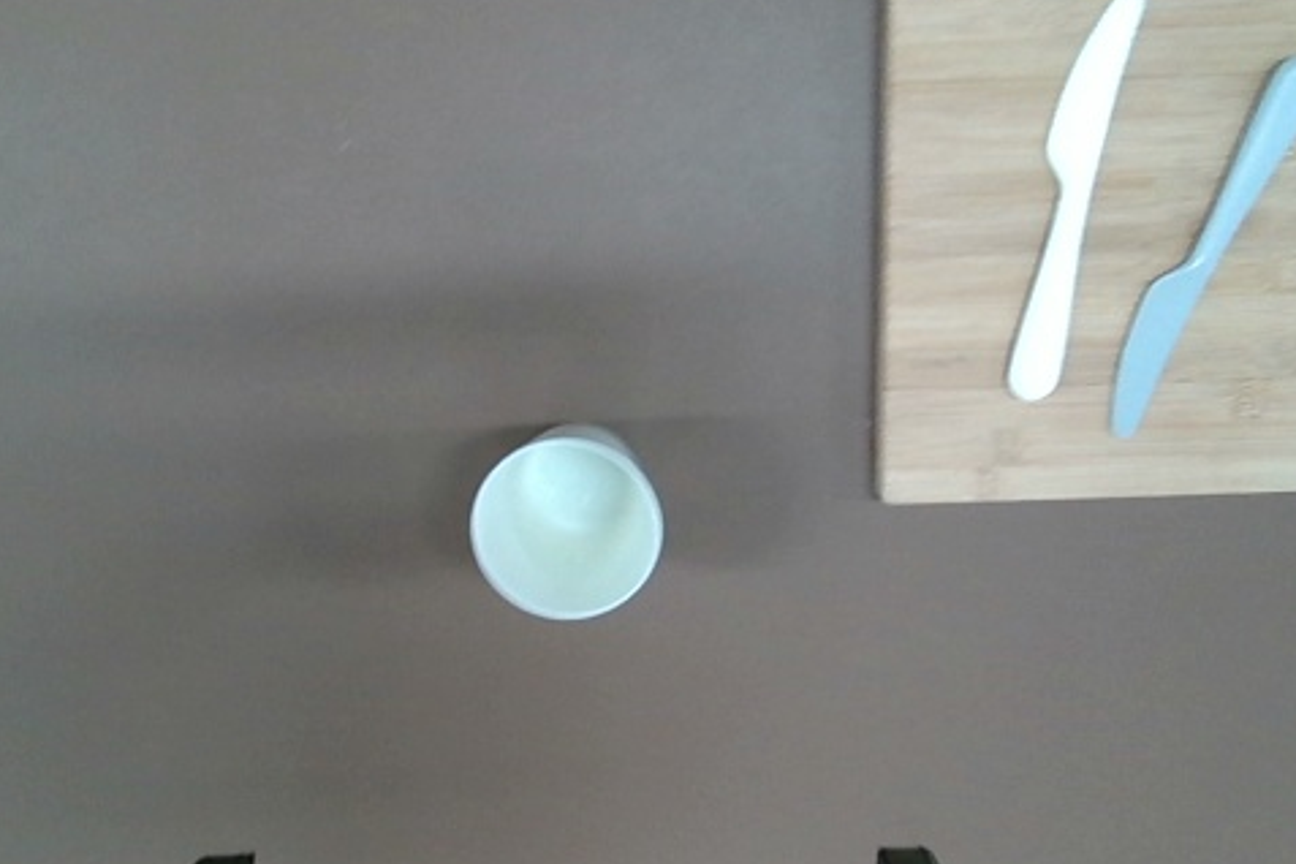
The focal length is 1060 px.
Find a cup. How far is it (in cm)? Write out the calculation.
Location: (566, 528)
Edge pixels: (518, 448), (613, 606)
Apparent size = √((613 - 518)² + (606 - 448)²) = 184 px
True size ≈ 8.0 cm
Depth = focal length × true size / apparent size = 1060 × 8.0 / 184 = 46.1 cm
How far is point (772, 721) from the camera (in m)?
0.54
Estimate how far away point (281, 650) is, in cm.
52.6
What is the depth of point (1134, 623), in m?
0.52
